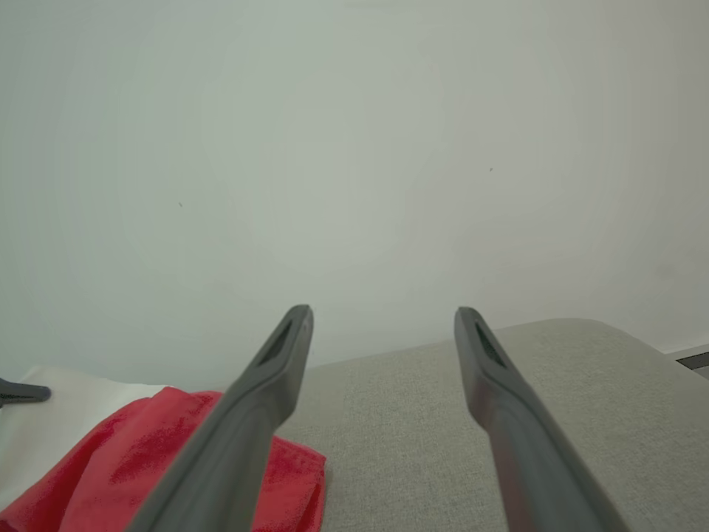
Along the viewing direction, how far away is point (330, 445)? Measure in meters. Approximately 0.306 meters.
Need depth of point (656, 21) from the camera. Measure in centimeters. Approximately 57.3 centimeters.
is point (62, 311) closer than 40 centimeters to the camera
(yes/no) No.
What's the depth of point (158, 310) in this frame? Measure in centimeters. Approximately 72.6 centimeters.
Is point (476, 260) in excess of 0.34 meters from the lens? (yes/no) Yes.
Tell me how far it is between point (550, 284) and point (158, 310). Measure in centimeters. Approximately 76.4 centimeters.
